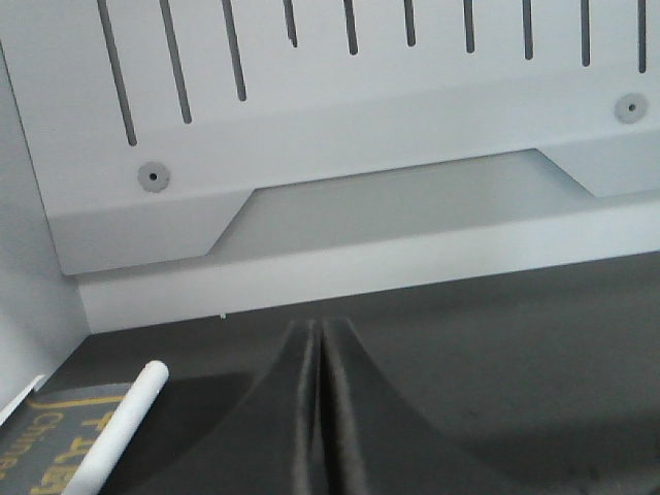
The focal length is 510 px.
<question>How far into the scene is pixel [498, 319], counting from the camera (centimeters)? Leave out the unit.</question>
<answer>76.9</answer>
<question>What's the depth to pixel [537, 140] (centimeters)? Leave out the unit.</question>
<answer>85.8</answer>
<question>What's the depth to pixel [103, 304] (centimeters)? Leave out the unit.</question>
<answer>92.4</answer>
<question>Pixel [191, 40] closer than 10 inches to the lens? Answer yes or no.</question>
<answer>no</answer>
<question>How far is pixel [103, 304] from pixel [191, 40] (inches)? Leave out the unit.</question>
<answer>19.4</answer>
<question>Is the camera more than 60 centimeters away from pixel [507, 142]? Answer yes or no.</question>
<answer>yes</answer>
